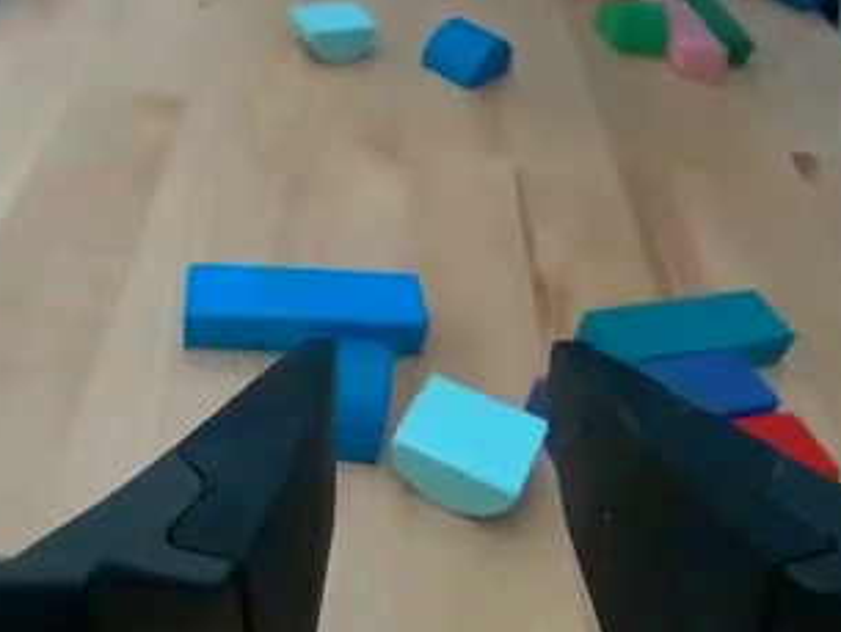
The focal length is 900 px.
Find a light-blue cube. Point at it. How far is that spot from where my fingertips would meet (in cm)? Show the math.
Where the fingertips would meet: at (442, 395), depth ≈ 11.0 cm
Light-blue cube: at (332, 23), depth ≈ 42.7 cm
Ahead = object depth - fingertip depth = 42.7 - 11.0 = 31.7 cm
Right of the fingertips ≈ -2.3 cm
Down from the fingertips ≈ -12.2 cm
Total distance = √(ahead² + right² + down²) = √(31.7² + (-2.3)² + (-12.2)²) = 34.0 cm
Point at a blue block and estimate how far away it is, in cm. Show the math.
Pixel: (257, 307)
Edge pixels: (185, 306), (425, 310)
Span in pixels = √((425 - 185)² + (310 - 306)²) = 240 px
Actual span ≈ 7.4 cm
Distance = focal length · actual span / span in pixels = 900 · 7.4 / 240 = 27.8 cm
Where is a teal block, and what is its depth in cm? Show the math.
Pixel: (467, 445)
Edge pixels: (401, 425), (526, 476)
Span in pixels = √((526 - 401)² + (476 - 425)²) = 135 px
Actual span ≈ 3.5 cm
Distance = focal length · actual span / span in pixels = 900 · 3.5 / 135 = 23.3 cm
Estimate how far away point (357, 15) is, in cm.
43.4
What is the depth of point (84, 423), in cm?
24.7
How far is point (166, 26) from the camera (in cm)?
43.5
